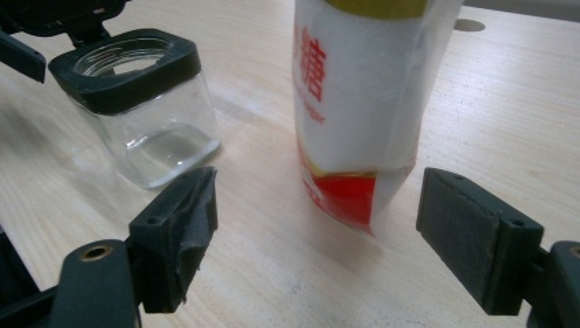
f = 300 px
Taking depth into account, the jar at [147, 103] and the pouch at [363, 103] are 12.5 cm apart.
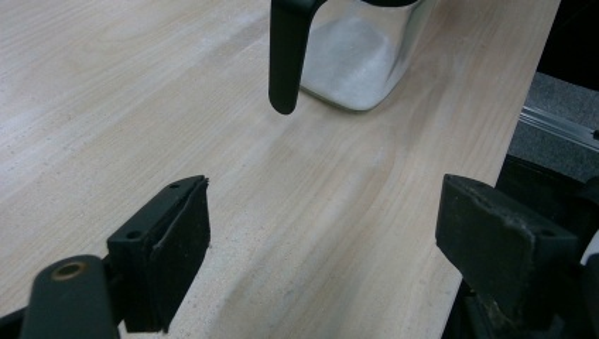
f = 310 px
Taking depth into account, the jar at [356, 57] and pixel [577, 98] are 127.3 cm apart.
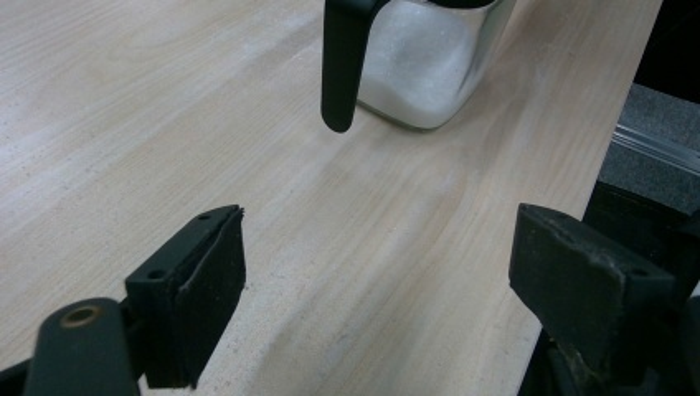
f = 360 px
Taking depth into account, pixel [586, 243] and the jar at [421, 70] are 11.2 cm apart.
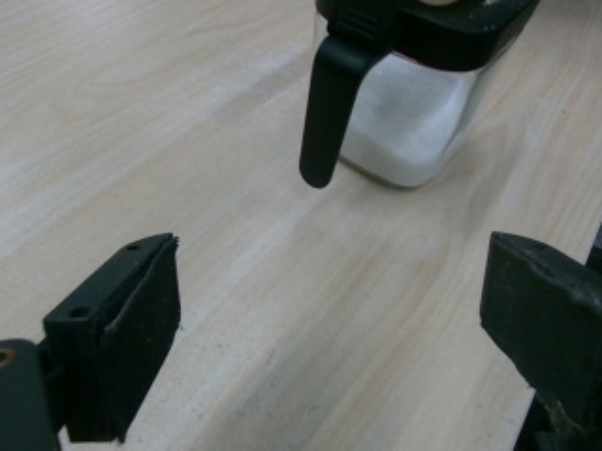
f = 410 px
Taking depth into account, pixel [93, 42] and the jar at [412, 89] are 20.7 cm apart.
